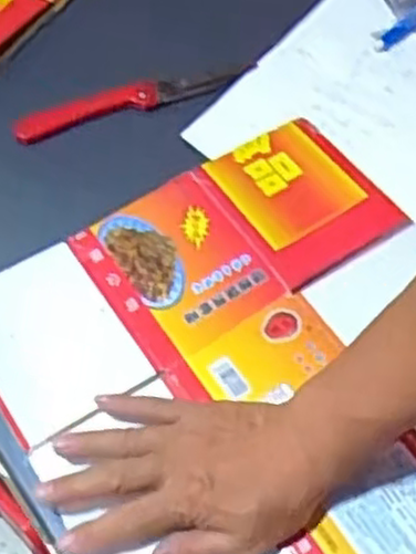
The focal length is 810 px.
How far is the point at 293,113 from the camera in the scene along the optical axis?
68.3 centimetres

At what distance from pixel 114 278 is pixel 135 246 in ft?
0.10

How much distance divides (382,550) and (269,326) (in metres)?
0.16

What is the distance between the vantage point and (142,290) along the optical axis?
1.886ft

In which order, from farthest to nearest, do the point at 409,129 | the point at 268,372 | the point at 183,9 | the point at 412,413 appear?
the point at 183,9, the point at 409,129, the point at 268,372, the point at 412,413

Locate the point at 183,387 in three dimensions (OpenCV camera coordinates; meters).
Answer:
(-0.017, 0.073, 0.535)

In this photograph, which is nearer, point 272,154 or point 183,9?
point 272,154

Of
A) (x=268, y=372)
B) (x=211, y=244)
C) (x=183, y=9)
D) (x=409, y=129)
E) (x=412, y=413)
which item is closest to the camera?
(x=412, y=413)

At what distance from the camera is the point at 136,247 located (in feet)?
1.94

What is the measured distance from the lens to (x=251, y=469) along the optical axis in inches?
17.90

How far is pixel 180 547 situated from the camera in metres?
0.46

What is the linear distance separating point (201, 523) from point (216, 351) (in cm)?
12.4

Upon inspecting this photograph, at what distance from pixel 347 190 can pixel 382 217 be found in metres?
0.04

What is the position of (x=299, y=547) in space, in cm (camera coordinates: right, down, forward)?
(5.4, 16.1, 47.9)

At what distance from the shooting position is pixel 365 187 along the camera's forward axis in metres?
0.62

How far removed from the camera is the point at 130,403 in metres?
0.51

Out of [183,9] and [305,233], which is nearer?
[305,233]

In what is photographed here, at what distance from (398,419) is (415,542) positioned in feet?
0.33

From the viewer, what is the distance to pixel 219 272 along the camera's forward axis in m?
0.58

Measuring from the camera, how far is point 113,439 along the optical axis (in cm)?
48.9

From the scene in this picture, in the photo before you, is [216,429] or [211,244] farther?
[211,244]

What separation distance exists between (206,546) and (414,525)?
12.5 centimetres

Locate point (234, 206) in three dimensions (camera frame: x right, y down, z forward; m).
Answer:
(0.019, -0.052, 0.609)
